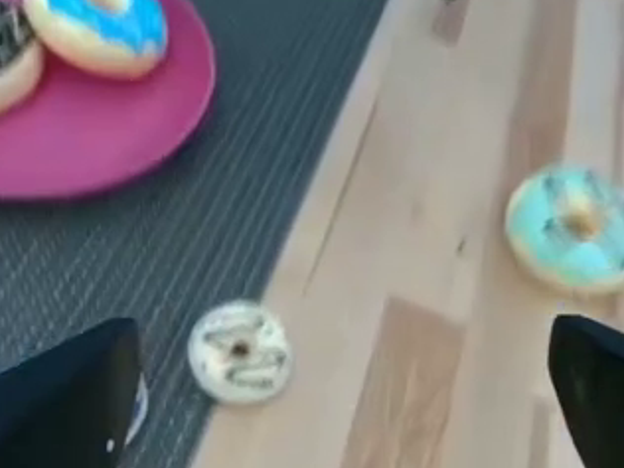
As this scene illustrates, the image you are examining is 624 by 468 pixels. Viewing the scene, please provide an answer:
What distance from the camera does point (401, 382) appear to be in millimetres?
326

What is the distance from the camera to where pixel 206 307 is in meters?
0.322

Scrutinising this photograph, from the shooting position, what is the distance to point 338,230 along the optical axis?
0.367 meters

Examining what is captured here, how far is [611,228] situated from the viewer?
376 millimetres

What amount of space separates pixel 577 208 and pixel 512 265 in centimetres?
5.1

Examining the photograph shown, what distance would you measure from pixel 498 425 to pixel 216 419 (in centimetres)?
14.2

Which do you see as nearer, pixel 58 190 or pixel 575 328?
pixel 575 328

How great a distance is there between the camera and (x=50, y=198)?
309mm

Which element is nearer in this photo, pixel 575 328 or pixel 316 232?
pixel 575 328

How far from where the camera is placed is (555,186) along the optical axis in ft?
1.260

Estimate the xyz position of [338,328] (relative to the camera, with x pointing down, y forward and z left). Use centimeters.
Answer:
(4.9, 33.3, -1.4)

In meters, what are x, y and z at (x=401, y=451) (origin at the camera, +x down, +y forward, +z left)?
(0.104, 0.306, -0.043)

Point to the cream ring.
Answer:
(241, 352)

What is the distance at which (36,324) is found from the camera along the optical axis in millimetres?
298

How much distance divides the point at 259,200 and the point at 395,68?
0.515 feet

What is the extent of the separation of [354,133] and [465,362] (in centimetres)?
15.9

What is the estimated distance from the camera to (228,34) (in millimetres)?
432

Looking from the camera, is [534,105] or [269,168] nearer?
[269,168]
